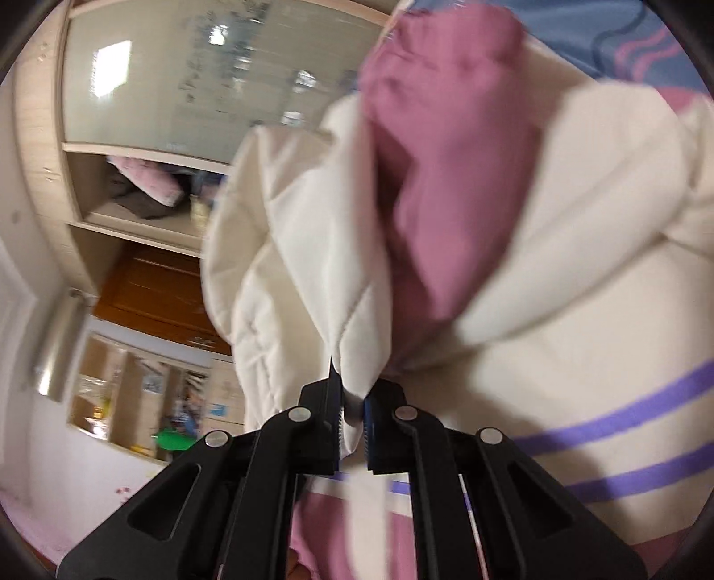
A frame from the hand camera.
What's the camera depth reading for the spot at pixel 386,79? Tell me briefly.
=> Estimated at 11 centimeters.
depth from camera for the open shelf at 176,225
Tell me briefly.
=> It's 136 centimeters away.
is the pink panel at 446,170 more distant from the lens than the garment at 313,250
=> No.
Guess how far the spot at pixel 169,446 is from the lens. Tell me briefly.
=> I'd estimate 130 centimeters.
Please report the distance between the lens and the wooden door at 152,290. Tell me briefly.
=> It's roughly 186 centimeters from the lens.
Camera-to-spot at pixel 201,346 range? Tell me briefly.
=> It's roughly 183 centimeters from the lens.
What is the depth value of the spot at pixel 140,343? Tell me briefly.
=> 165 centimeters.
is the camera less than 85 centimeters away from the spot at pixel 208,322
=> No.
